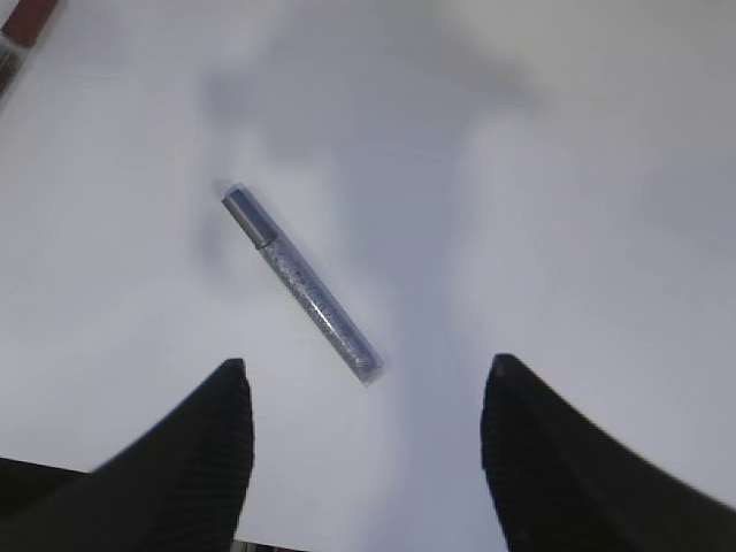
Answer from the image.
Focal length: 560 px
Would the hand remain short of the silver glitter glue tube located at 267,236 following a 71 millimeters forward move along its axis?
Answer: yep
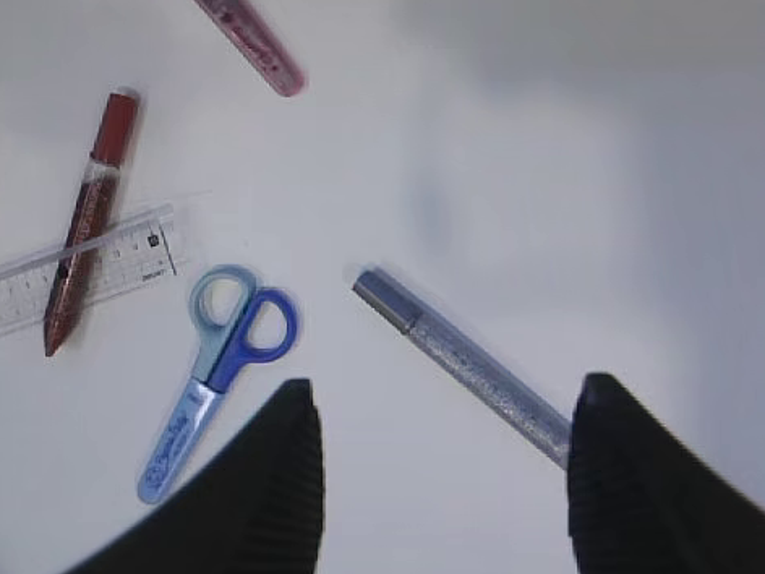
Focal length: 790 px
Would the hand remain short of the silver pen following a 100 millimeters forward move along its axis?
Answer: yep
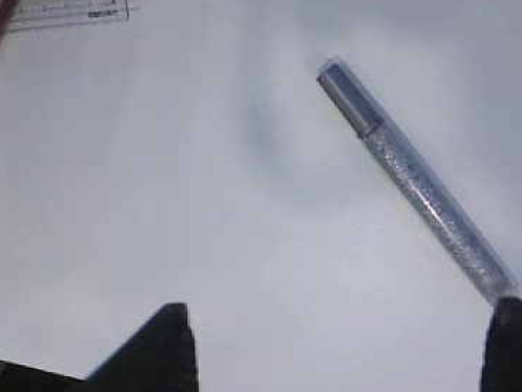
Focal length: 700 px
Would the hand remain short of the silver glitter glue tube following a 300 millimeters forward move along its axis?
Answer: nope
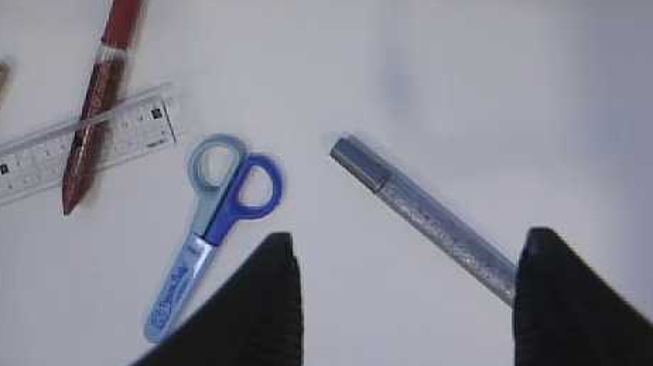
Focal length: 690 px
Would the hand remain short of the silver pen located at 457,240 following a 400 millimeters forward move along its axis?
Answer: nope
